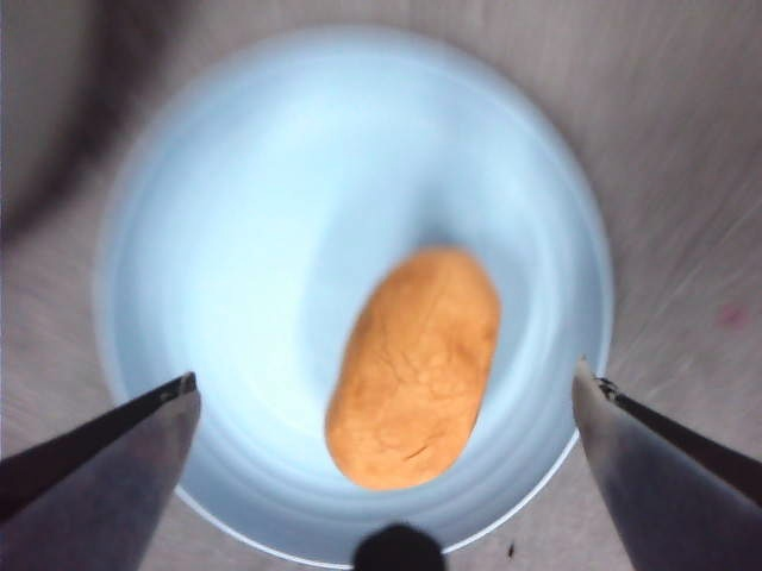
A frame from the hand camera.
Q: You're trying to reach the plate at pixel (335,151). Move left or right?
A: left
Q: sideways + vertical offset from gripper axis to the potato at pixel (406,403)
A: 0.6 cm right, 2.8 cm down
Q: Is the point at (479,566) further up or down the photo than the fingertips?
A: down
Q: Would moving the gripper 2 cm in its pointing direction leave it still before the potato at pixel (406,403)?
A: yes
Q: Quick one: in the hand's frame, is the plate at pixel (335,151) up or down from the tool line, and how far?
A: 4.2 cm up
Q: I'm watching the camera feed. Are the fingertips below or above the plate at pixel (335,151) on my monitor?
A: below
